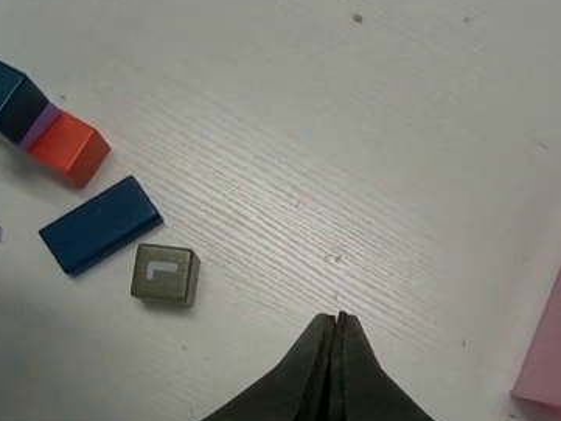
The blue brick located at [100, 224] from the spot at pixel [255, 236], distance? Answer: about 86 mm
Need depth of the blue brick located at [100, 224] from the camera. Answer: about 354 mm
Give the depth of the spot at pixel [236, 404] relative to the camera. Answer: about 91 mm
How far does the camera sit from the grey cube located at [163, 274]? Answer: about 332 mm
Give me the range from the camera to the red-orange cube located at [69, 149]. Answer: about 348 mm
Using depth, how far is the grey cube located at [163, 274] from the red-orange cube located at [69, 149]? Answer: about 85 mm
